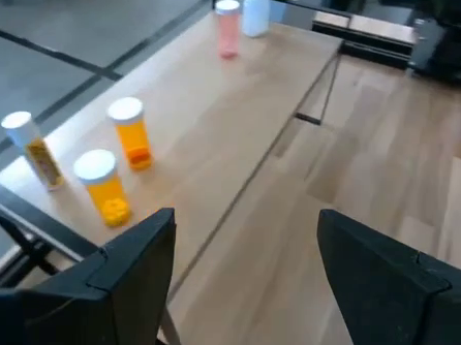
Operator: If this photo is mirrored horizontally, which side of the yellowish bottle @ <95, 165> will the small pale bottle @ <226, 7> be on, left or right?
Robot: left
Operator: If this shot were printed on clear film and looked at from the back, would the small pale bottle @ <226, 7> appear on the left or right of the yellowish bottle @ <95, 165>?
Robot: left
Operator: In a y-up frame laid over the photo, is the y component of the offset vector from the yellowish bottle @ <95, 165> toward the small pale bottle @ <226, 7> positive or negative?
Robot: positive
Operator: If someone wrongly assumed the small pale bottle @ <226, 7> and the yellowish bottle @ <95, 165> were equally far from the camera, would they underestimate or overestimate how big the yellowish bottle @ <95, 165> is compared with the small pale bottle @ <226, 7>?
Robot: overestimate
